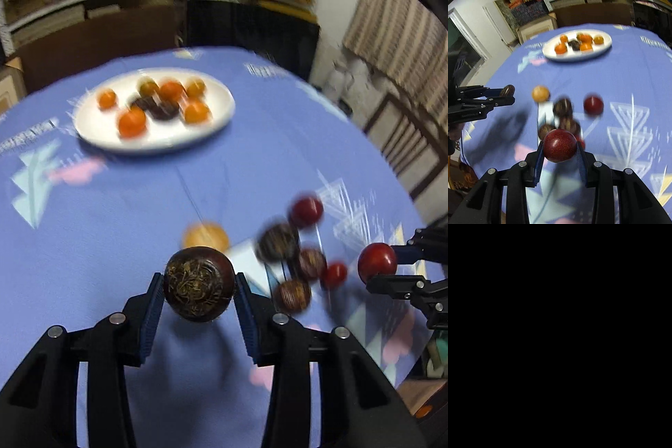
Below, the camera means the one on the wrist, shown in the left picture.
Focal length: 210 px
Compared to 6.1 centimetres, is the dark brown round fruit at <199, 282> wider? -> No.
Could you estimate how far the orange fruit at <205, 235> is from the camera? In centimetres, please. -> 18.5 centimetres.
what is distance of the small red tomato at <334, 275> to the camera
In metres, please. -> 0.183 metres.
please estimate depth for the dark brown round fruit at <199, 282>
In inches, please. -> 4.1 inches.
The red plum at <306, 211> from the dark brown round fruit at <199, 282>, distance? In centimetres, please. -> 16.2 centimetres.
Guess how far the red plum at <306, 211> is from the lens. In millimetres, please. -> 208 millimetres.
